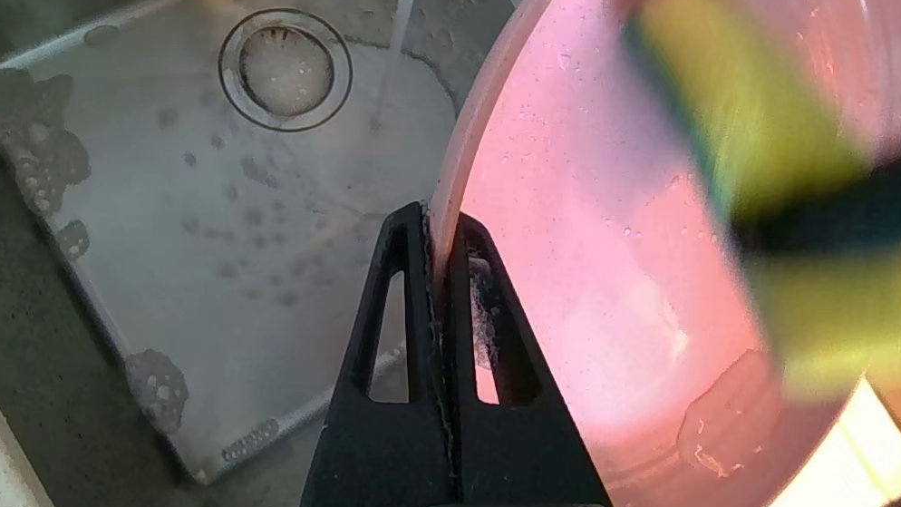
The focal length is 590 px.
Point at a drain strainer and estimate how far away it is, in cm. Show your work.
Pixel: (285, 61)
Endpoints: (219, 69), (351, 69)
Span in the image = 351 − 219 = 132 px
Physical span ≈ 11.7 cm
Distance from the camera = focal length × physical span ÷ span in the image = 590 × 11.7 ÷ 132 = 52.3 cm
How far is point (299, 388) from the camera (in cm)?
47.5
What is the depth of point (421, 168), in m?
0.536
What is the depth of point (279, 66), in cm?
52.6
